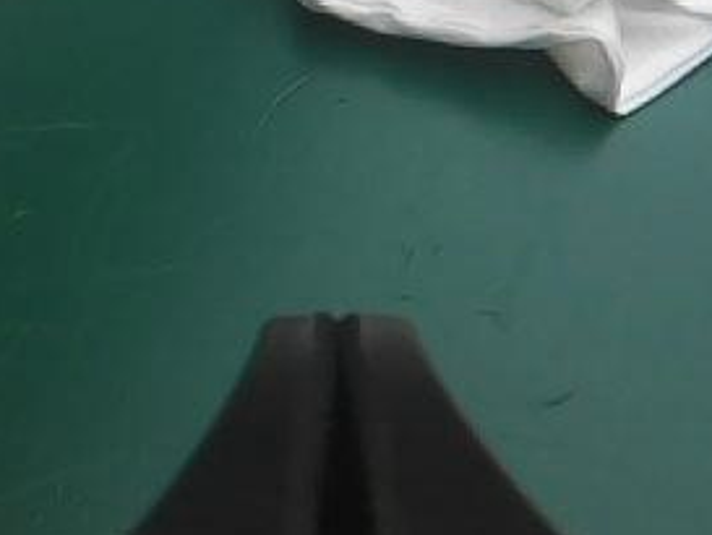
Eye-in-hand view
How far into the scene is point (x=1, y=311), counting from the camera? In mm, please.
284 mm

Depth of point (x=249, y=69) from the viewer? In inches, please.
12.9 in

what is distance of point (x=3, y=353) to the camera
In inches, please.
11.0 in

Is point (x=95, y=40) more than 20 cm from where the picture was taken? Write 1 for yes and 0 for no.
1

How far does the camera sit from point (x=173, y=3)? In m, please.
0.338 m

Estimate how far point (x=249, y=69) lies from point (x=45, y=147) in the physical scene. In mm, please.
56 mm

